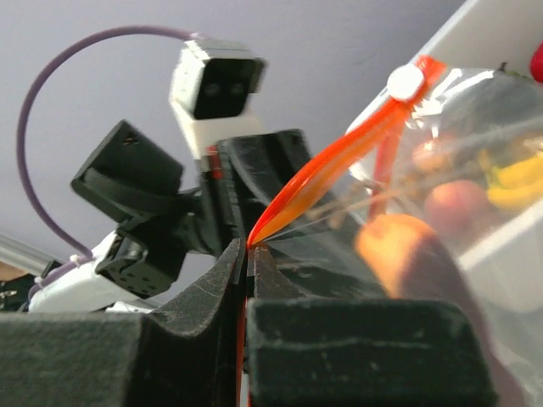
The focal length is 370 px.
Depth reading at point <254, 105>? Round it. Answer in a sentence. The camera is 25 inches from point <254, 105>.
What distance is point <159, 125> from the camera at? Round it. Tell me briefly. About 25 inches.
Estimate depth: point <143, 169>. Round it. Tell me briefly. Close to 11 inches.
